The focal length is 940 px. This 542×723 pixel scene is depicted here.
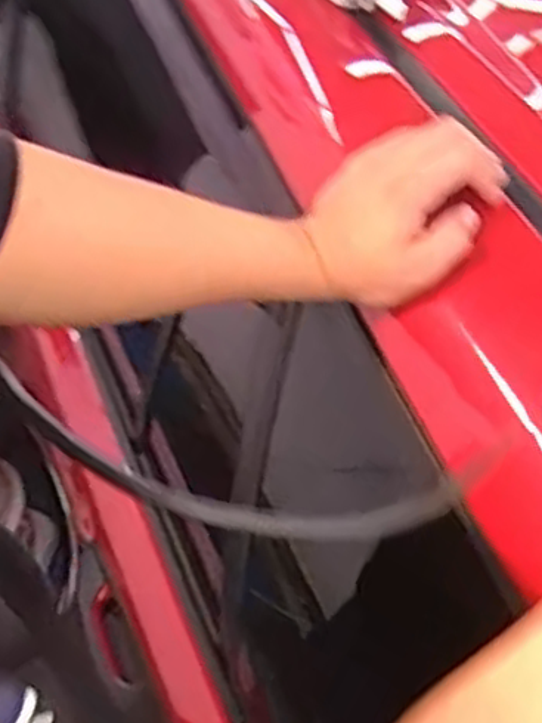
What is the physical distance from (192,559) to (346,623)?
0.197 m

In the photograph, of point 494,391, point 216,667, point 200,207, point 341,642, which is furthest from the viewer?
point 341,642

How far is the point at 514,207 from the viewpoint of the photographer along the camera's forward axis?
58.7cm

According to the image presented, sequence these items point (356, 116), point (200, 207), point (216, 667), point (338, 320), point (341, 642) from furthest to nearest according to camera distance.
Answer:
point (338, 320) → point (341, 642) → point (216, 667) → point (356, 116) → point (200, 207)

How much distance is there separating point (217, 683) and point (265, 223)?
0.538m

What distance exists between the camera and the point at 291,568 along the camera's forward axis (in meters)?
1.099

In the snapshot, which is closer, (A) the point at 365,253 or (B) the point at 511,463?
(A) the point at 365,253

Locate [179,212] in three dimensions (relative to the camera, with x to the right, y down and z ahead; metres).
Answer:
(-0.052, -0.086, 0.541)

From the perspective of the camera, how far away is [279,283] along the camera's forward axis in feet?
1.871

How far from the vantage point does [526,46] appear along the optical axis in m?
0.755

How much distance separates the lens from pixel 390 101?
0.813 meters

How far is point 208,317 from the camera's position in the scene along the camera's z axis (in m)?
1.252

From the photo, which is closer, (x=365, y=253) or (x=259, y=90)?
(x=365, y=253)

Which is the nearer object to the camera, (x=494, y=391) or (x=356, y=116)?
(x=494, y=391)

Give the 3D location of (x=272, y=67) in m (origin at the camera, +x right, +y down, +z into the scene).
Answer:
(0.001, -0.261, 0.824)

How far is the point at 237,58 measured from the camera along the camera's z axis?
2.893ft

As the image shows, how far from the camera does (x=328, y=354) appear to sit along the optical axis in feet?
3.993

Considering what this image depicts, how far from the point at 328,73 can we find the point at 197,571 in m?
0.511

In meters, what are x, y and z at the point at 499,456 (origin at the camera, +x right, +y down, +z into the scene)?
(0.160, 0.066, 0.647)

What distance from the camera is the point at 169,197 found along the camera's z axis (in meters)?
0.537

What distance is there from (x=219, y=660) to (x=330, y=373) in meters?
0.417

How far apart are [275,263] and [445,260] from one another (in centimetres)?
10.3

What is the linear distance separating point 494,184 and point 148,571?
1.876 feet
